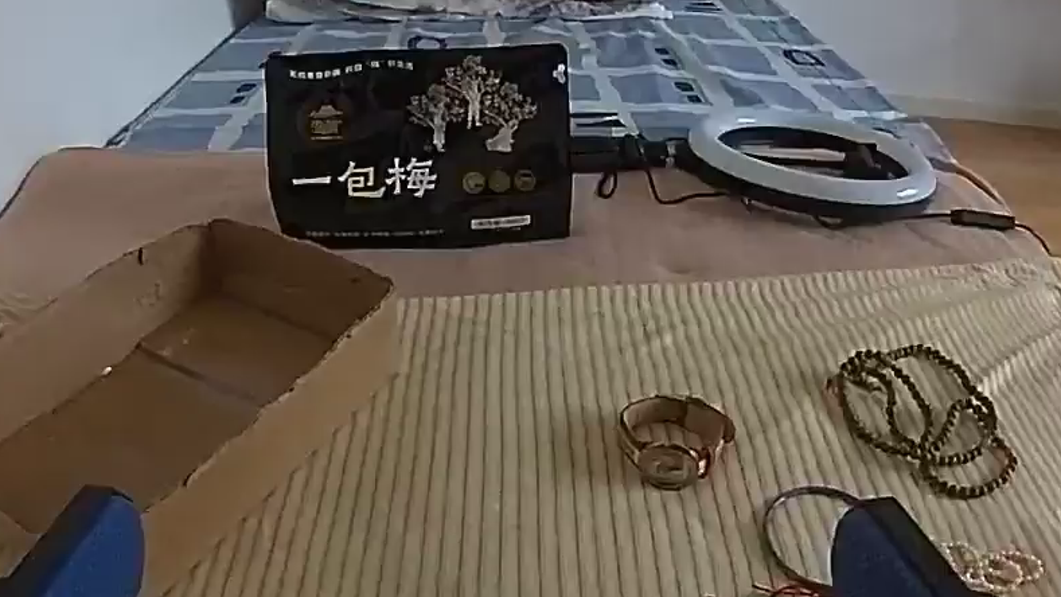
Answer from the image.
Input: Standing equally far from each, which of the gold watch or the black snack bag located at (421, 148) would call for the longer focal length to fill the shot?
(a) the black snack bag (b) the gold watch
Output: (b) the gold watch
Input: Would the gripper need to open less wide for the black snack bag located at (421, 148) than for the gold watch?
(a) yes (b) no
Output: (b) no
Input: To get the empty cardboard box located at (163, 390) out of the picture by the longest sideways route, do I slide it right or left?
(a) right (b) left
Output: (a) right
